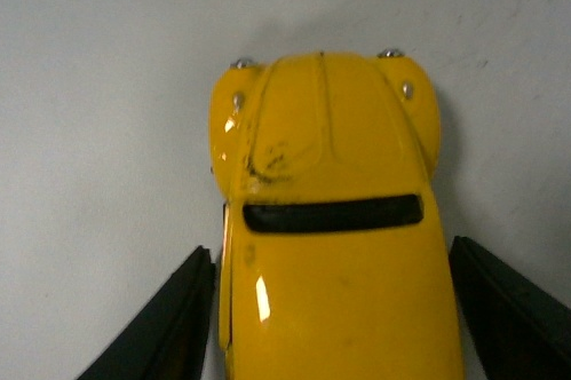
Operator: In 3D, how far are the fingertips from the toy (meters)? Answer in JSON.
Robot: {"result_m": 0.02}
